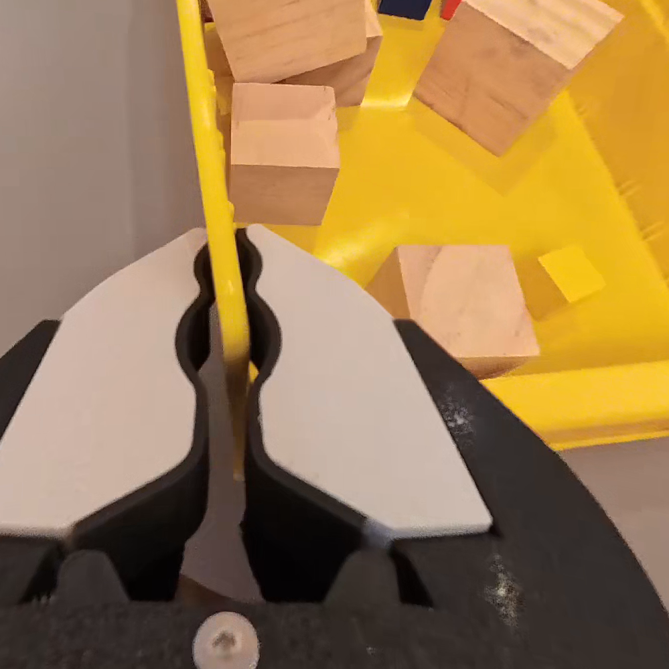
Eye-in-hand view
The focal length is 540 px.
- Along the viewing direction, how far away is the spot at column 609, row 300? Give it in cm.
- 24 cm
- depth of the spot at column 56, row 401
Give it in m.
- 0.07 m
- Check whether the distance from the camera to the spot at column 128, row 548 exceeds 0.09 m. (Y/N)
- N
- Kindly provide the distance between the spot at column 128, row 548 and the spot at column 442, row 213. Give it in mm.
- 201 mm
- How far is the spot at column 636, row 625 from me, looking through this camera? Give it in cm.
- 6 cm
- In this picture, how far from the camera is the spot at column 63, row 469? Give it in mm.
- 66 mm
